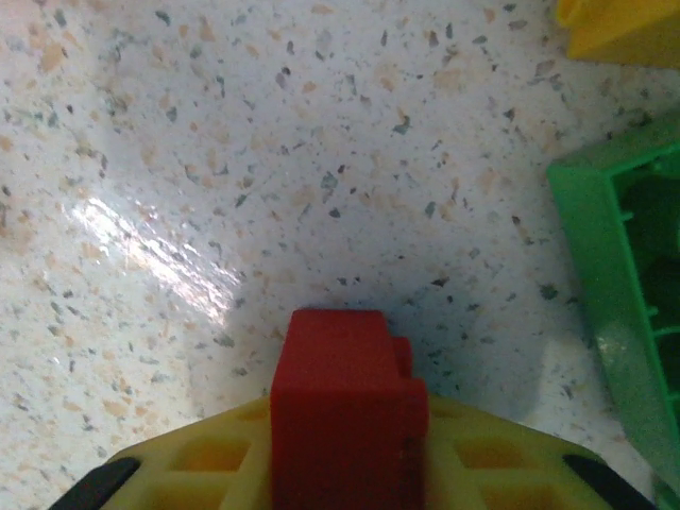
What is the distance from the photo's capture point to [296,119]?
0.080m

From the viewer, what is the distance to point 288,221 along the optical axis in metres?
0.085

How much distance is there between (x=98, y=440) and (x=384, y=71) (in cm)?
10.5

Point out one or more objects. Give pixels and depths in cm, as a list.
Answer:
- red brick (349, 409): 6.0 cm
- green brick (622, 308): 6.8 cm

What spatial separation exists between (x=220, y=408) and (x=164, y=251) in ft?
0.126

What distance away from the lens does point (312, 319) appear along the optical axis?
84mm

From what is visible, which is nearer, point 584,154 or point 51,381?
point 584,154

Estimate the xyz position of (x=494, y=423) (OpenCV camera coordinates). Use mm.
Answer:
(27, 29, 73)

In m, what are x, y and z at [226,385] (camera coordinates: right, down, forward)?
(-0.026, 0.029, 0.094)

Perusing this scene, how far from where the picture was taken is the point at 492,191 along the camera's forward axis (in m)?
0.082

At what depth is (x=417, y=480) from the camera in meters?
0.072

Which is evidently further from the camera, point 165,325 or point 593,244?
point 165,325

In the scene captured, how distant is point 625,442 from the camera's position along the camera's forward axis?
0.095 meters

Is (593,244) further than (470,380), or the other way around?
(470,380)

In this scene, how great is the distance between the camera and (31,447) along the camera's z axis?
0.100 metres

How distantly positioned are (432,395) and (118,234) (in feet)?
0.242

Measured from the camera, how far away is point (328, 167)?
82mm

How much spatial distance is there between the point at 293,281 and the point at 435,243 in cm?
3.0
